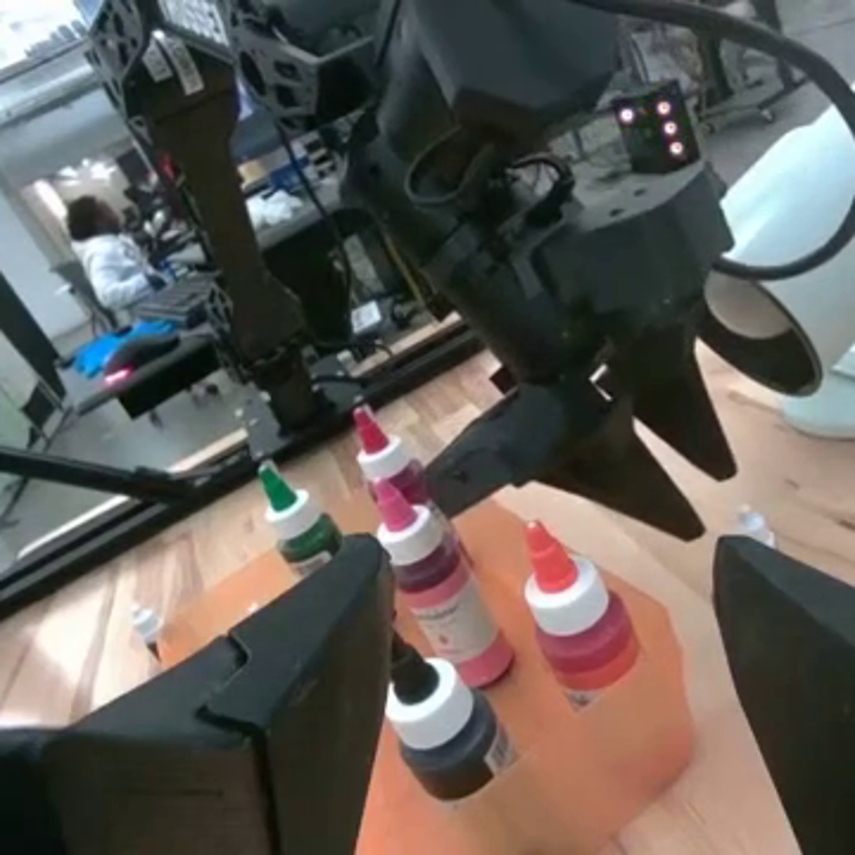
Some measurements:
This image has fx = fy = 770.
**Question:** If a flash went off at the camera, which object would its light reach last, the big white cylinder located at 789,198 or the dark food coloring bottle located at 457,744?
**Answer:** the big white cylinder

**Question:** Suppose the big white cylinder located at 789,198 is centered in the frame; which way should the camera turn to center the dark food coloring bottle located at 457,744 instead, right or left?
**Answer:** left

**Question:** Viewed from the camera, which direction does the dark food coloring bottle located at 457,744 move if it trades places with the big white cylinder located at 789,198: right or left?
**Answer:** right

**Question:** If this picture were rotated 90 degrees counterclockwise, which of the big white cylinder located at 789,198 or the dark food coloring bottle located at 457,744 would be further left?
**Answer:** the big white cylinder

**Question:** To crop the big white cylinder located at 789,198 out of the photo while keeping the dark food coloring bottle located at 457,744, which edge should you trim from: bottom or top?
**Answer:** top

